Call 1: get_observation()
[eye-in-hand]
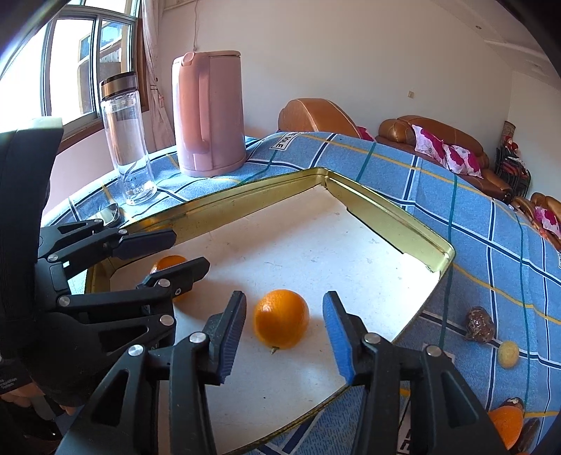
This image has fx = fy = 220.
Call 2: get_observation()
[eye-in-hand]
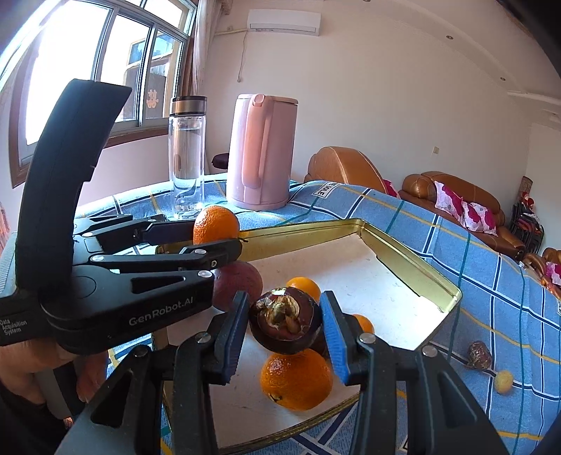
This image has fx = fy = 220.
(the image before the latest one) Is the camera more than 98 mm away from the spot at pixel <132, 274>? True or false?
True

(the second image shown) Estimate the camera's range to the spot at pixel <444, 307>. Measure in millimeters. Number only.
194

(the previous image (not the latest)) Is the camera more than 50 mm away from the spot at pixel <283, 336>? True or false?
True

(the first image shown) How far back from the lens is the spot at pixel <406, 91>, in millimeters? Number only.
1822

